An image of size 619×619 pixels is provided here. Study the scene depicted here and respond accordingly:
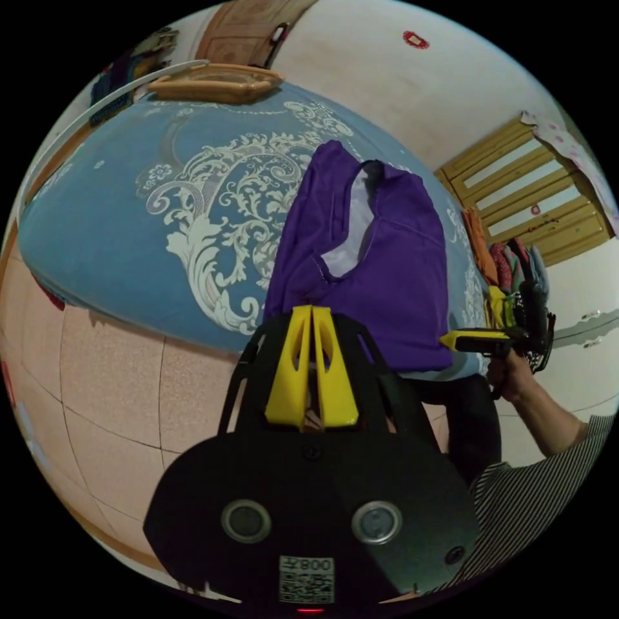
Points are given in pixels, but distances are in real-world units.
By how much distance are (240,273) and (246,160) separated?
0.967 ft

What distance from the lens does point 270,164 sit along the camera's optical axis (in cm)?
33.0

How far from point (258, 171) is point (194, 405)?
1033 millimetres

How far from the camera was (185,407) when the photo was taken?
74.3cm

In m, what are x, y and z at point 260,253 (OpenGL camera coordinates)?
(-0.083, 0.101, -0.277)

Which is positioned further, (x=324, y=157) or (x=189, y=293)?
(x=324, y=157)

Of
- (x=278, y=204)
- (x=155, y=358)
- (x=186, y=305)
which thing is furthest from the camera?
(x=155, y=358)

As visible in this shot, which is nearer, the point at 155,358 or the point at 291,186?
the point at 291,186

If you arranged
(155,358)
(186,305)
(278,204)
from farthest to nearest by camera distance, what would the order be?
(155,358) → (278,204) → (186,305)

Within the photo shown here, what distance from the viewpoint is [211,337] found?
0.248 m

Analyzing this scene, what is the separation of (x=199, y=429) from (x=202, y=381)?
0.905 feet

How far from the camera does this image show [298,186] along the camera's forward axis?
0.349 meters

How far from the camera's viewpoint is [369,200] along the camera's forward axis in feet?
1.283

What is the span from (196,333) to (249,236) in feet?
0.579

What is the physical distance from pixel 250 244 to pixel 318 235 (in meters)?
0.117

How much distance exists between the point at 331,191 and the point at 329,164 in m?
0.108

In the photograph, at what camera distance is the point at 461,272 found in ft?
2.167

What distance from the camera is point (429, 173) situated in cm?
82.2

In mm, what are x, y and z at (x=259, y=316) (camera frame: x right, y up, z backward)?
(-76, -1, -259)

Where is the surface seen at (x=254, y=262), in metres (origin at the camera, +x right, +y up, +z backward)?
(-0.090, 0.083, -0.270)

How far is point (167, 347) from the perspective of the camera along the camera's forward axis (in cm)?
75.2

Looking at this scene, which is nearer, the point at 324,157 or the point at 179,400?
the point at 324,157
